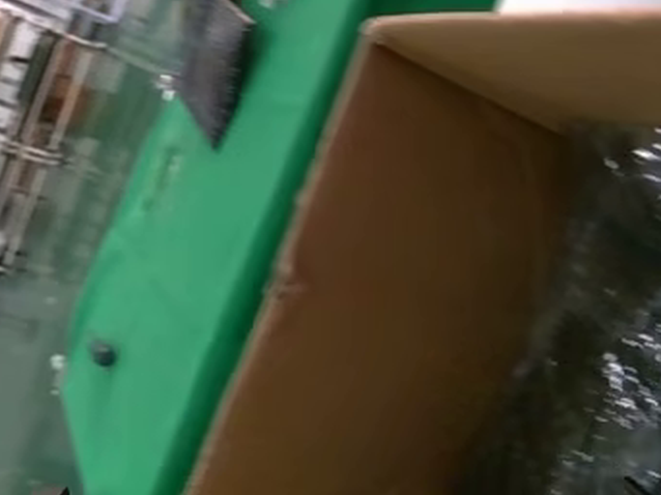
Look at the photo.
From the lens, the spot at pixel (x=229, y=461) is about 0.321 m away.
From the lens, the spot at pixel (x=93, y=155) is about 5.641 m away.
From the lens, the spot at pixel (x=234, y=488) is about 0.325 m away.
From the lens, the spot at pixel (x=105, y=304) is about 1.184 m away.
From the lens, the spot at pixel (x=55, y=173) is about 6.712 m away.
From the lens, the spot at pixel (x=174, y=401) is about 0.842 m away.
